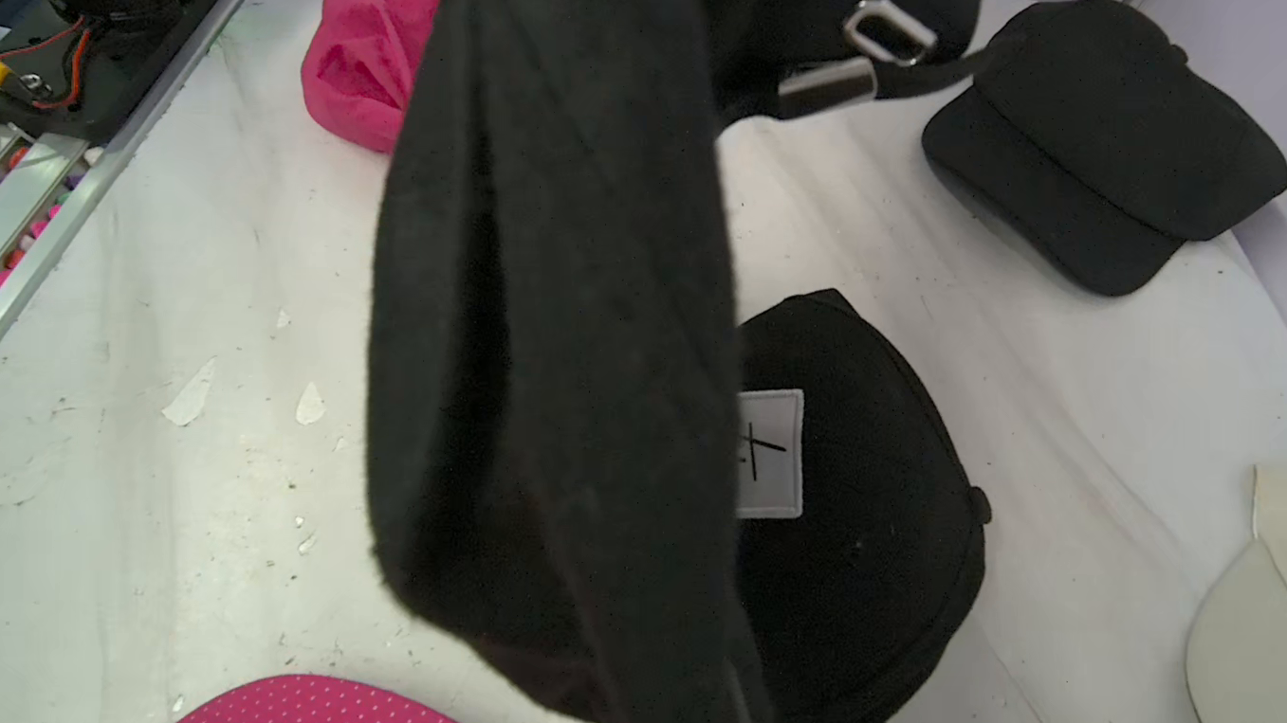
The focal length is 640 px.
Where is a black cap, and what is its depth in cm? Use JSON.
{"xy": [1119, 158], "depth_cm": 42.2}
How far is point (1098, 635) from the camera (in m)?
0.294
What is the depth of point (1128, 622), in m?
0.300
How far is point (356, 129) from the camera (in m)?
0.338
